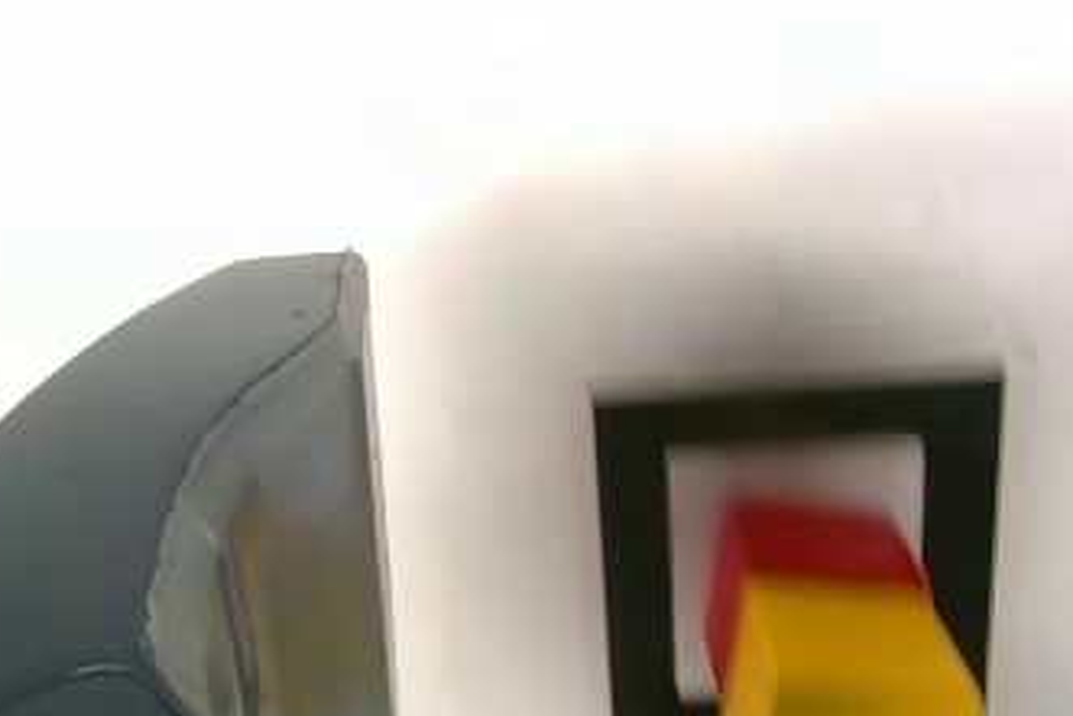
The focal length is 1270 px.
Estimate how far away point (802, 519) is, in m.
0.312
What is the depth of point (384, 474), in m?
0.330
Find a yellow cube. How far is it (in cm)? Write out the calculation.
Position in the image: (857, 704)
Endpoints: (731, 695), (980, 712)
Apparent span = √((980 - 731)² + (712 - 695)²) = 250 px
Actual span ≈ 5.1 cm
Distance from the camera = focal length × actual span / apparent span = 1270 × 5.1 / 250 = 25.9 cm
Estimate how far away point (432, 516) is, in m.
0.332
